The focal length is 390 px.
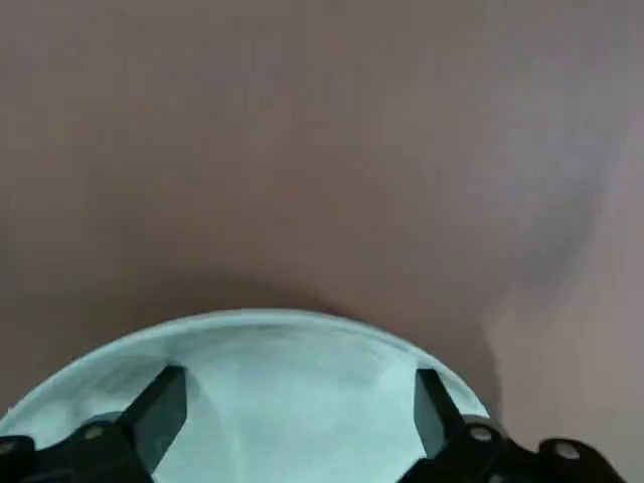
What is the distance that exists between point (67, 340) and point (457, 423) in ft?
0.43

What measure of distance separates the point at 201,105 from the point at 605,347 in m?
0.19

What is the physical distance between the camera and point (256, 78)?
115 millimetres

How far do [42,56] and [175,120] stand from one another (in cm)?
3.7

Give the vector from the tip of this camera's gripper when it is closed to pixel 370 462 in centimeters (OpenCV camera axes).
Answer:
(2.8, 3.9, 0.5)

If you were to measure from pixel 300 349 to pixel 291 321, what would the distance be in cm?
1.8

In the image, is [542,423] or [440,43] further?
[542,423]

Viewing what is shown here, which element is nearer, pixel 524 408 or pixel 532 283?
pixel 532 283

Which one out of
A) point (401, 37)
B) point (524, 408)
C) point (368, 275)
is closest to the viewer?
point (401, 37)

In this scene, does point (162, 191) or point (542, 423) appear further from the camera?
point (542, 423)

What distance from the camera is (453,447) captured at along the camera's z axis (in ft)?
0.30

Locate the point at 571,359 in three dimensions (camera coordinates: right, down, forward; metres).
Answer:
(0.109, 0.049, 0.170)

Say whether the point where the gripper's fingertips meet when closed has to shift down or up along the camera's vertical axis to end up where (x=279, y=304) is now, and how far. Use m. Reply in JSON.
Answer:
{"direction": "up", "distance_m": 0.030}

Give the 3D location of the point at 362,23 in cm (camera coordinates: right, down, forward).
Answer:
(1.1, -6.6, 11.4)

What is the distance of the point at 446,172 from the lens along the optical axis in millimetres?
133

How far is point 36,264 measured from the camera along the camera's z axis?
125mm

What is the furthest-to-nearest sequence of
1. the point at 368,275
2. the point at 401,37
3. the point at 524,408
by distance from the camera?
the point at 524,408 > the point at 368,275 > the point at 401,37

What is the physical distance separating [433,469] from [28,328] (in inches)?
5.33

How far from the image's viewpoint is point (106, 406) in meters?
0.14

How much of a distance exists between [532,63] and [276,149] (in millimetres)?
87

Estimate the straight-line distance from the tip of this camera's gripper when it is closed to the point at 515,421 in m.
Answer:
0.10

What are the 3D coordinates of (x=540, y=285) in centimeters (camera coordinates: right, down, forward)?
(8.6, 1.5, 15.4)

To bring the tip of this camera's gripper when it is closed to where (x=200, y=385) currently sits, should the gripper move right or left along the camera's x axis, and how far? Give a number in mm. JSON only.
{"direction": "left", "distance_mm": 36}

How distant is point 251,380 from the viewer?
0.14 m

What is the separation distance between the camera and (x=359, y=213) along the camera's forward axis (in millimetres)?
134

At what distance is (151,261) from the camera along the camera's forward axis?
130mm

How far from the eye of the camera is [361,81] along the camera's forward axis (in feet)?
0.39
